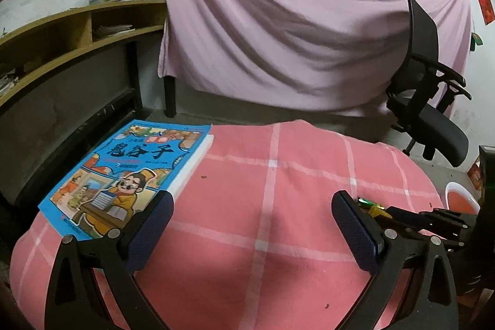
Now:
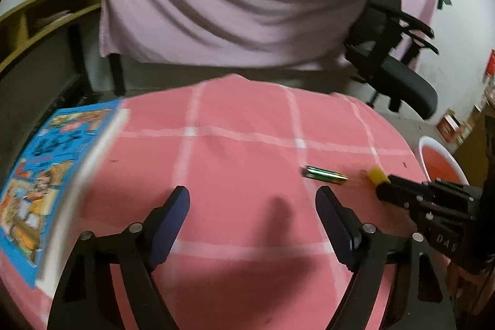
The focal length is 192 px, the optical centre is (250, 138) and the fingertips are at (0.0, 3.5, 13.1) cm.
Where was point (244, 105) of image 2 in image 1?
[313, 147]
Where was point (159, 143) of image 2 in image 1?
[247, 169]
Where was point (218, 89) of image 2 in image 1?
[291, 132]
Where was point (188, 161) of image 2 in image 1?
[274, 187]
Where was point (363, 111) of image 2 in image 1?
[400, 158]
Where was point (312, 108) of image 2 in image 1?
[362, 154]
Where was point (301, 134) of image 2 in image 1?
[354, 174]
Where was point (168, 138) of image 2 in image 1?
[253, 166]
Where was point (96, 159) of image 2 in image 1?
[190, 172]
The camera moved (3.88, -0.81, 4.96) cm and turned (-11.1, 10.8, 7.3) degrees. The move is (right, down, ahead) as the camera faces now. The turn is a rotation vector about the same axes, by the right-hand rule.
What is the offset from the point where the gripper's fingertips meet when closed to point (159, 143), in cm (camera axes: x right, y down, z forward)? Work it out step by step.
Match in image 1: (247, 169)
Lens distortion: too large to triangulate
Depth by eye ~ 15.3 cm
Right of the camera ~ -7.9 cm
Down from the camera ~ 0.4 cm
From the fingertips = (right, down, depth) - fingertips = (-7.9, 0.4, 15.3) - (0.0, 3.5, 13.1) = (-7.9, -3.1, 2.2) cm
If I closed now, would that point be between the fingertips? no
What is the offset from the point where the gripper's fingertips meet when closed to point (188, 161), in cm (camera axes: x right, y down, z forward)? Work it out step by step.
Match in image 1: (274, 187)
Lens distortion: small
With the camera's turn undone = (274, 187) rotated by (11.1, -10.8, -7.3) degrees = (241, 148)
Disparity in x = 241 - 188 = 53 px
Pixels from centre = 241 - 250 = -9 px
Depth = (focal length * move right - pixels from centre * move ahead) / disparity = (192 * 3.88 - (-9) * 4.96) / 53 = (744.96 - (-44.64)) / 53 = 789.6 / 53 = 14.9 cm
Right of the camera ~ -5.0 cm
Down from the camera ~ 1.9 cm
From the fingertips = (right, down, depth) - fingertips = (-5.0, 1.9, 14.9) - (0.0, 3.5, 13.1) = (-5.0, -1.6, 1.8) cm
If I closed now, would that point be between the fingertips? no
